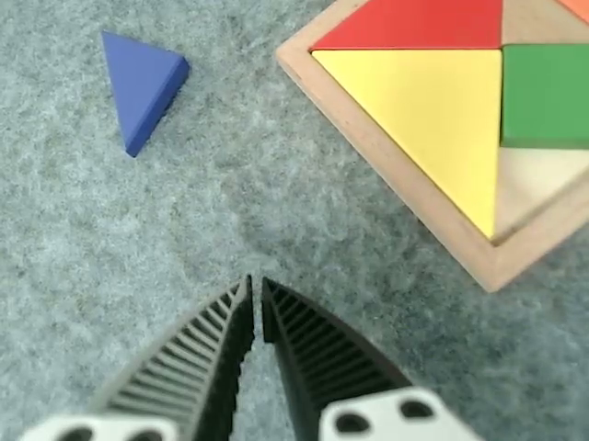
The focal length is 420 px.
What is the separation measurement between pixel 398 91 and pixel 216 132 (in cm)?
7.6

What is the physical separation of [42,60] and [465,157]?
0.20 meters

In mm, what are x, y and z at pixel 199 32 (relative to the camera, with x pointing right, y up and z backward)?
(-40, 86, -189)

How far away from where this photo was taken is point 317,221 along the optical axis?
161 mm

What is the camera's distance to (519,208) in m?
0.14

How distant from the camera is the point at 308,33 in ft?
0.56

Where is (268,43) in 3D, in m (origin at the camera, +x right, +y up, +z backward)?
(-0.008, 0.077, -0.181)

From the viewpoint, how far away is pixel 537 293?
13.8 centimetres

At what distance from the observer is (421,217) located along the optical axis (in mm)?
148

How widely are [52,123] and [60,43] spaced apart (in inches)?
1.75

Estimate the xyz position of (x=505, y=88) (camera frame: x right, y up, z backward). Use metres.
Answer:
(0.076, 0.046, -0.146)

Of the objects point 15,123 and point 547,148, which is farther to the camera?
point 15,123

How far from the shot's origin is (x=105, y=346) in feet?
0.56

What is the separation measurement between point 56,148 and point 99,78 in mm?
39

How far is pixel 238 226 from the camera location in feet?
0.55

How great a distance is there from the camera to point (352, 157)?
0.536 ft

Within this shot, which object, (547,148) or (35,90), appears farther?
(35,90)

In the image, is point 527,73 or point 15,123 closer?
point 527,73

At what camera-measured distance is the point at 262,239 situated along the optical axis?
165 mm

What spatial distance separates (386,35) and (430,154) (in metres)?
0.05

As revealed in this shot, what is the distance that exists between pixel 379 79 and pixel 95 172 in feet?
0.42
